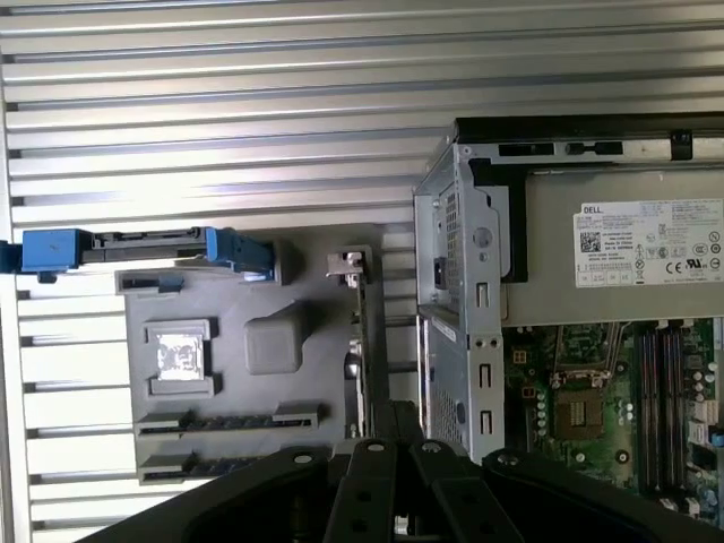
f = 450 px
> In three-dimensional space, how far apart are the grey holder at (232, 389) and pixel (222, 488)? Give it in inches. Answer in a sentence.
distance from the grey holder at (232, 389) to pixel (222, 488) is roughly 11.6 inches
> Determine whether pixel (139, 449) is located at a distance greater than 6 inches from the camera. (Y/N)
Y
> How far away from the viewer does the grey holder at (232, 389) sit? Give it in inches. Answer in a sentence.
The depth at the grey holder at (232, 389) is 14.7 inches.
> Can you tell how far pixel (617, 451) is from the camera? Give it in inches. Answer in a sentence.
The camera sees pixel (617, 451) at a depth of 14.5 inches.
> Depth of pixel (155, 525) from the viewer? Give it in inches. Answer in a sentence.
The z-distance from the camera to pixel (155, 525) is 3.1 inches.
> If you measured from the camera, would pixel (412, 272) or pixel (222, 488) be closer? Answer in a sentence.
Comparing pixel (412, 272) with pixel (222, 488), the nearer to the camera is pixel (222, 488).
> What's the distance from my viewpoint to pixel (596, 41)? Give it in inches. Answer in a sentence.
In camera coordinates, pixel (596, 41) has a depth of 14.9 inches.
